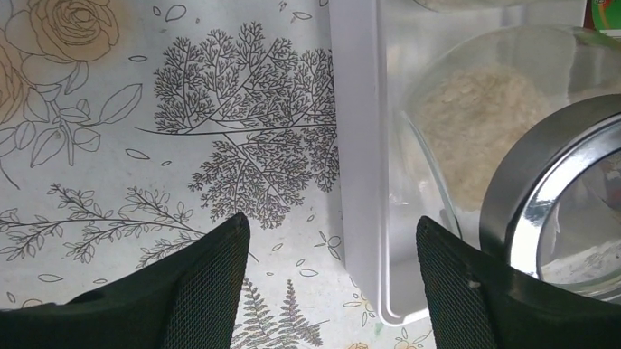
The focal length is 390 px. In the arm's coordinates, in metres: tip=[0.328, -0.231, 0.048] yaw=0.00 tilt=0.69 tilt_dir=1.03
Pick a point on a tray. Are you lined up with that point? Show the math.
Tray: pixel (381, 198)
Spot straight below the gripper: (302, 189)
Error right in the image ~ 0.019 m
Error up in the image ~ 0.008 m, after correcting for the viewing angle (in raw pixels, the point is below the landing spot)
Image right, in the arm's axes = (cos(yaw), sin(yaw)) = (cos(0.00), sin(0.00)) = (1.000, 0.000)
Image up, in the arm's axes = (-sin(yaw), cos(yaw)) = (0.000, 1.000)
Move = error right * image right + error up * image up = 0.019 * (1.000, 0.000) + 0.008 * (0.000, 1.000) = (0.019, 0.008) m
New position = tip + move = (0.328, -0.231) + (0.019, 0.008) = (0.347, -0.223) m
Distance to move = sqrt(0.019**2 + 0.008**2) = 0.021 m
Lined up (within 0.02 m)? 0.021 >= 0.02, so no
